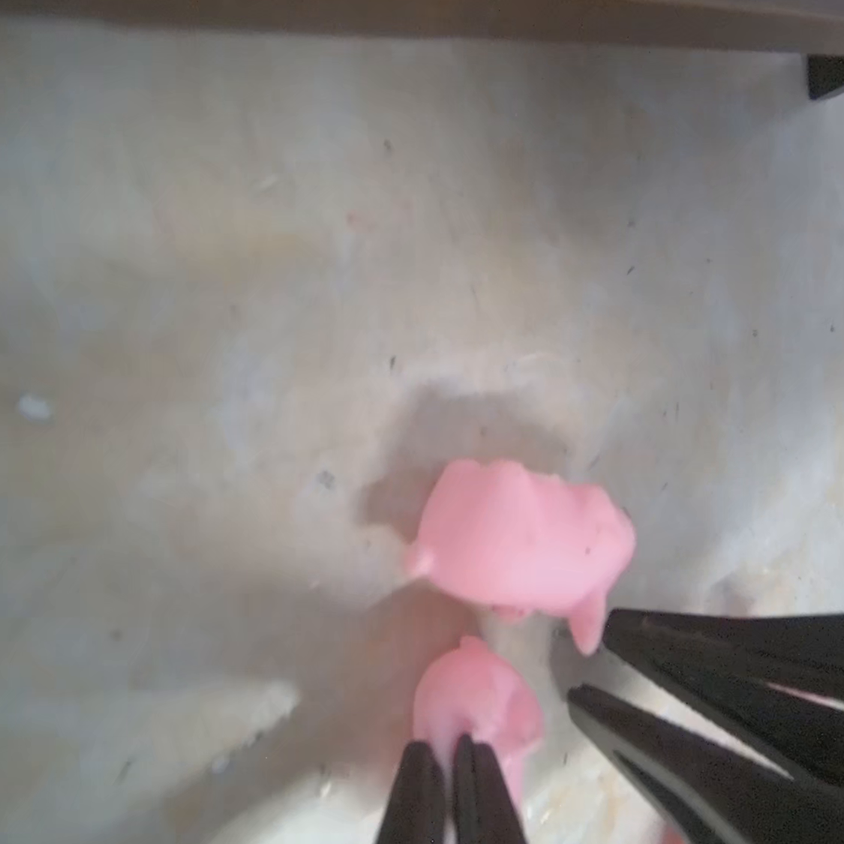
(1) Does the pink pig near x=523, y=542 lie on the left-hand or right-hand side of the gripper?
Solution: Should be right.
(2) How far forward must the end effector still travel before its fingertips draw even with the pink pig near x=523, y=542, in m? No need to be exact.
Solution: 0.01 meters or so.
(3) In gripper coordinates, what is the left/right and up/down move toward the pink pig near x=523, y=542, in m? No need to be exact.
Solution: Move the gripper 0.02 meters right and 0.04 meters up.
